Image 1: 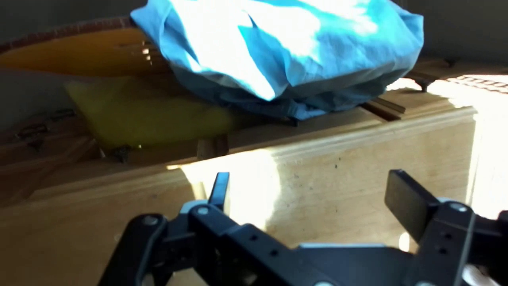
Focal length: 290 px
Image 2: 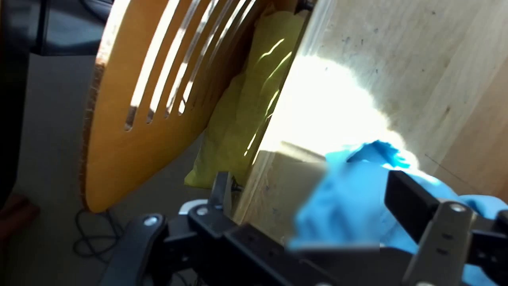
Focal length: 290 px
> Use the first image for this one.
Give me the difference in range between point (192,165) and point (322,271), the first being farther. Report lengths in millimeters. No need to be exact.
roughly 282 millimeters
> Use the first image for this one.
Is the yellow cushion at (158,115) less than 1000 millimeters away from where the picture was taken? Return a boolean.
true
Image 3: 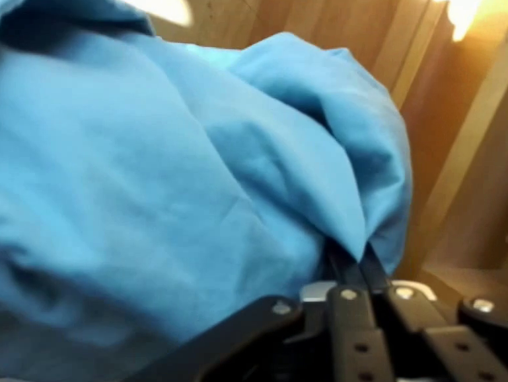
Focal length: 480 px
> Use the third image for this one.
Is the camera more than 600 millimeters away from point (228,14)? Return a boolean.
false
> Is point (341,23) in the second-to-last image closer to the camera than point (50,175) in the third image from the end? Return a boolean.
true
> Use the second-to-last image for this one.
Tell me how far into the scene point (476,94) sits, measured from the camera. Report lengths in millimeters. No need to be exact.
roughly 313 millimeters
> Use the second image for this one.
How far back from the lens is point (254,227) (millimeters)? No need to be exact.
roughly 96 millimeters
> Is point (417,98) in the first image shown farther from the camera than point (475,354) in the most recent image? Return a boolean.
true
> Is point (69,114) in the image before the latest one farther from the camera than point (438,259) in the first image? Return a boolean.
true
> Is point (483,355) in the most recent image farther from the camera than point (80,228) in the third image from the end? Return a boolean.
false
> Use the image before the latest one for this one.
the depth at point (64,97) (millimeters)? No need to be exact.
roughly 1168 millimeters
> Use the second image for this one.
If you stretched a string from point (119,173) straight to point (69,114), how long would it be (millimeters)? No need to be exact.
roughly 1030 millimeters
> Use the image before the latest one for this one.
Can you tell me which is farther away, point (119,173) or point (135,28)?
point (119,173)
